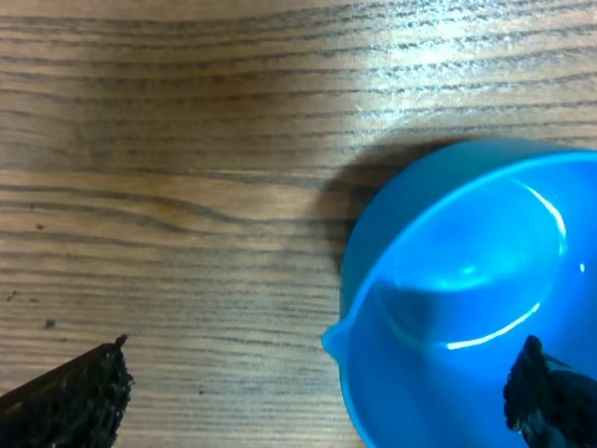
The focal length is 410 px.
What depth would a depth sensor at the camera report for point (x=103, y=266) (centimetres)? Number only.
13.0

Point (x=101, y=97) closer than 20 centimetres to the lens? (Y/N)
Y

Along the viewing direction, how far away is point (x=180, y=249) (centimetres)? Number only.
12.7

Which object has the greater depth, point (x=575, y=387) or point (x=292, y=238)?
point (x=292, y=238)

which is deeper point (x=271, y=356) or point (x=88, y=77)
point (x=271, y=356)

